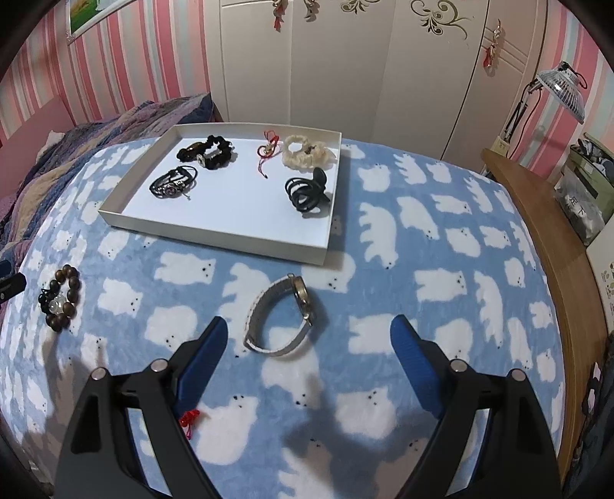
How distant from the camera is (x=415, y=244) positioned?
0.294 metres

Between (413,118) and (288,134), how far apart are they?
91.9 centimetres

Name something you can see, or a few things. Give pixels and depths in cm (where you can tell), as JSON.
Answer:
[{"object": "watch", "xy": [282, 320], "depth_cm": 23.2}, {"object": "cream wardrobe", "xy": [345, 69], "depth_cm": 82.2}, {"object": "white tray", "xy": [215, 227]}, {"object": "lamp", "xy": [560, 90]}, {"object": "dark scrunchie", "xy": [209, 152]}, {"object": "cream scrunchie", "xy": [307, 153], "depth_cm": 36.8}]

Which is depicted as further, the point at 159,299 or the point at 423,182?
the point at 423,182

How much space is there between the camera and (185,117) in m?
0.950

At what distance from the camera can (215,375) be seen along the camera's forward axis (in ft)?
0.638

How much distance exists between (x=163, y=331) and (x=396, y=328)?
0.230m

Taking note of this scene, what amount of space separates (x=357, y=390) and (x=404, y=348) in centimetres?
13.2

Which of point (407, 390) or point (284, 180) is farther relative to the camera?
point (284, 180)

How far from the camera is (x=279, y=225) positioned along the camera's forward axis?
29.7 cm

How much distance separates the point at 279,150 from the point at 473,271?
1.216 ft

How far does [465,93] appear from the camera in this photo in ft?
2.457

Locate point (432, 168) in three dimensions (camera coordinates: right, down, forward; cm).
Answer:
(24.6, -16.6, 39.8)

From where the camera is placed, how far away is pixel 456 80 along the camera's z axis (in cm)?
71.4

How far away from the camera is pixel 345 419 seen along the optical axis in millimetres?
179

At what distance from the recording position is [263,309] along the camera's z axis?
0.773ft

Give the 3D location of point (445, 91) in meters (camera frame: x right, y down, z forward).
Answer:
(0.659, -0.768, 0.785)

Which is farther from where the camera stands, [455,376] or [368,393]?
[368,393]
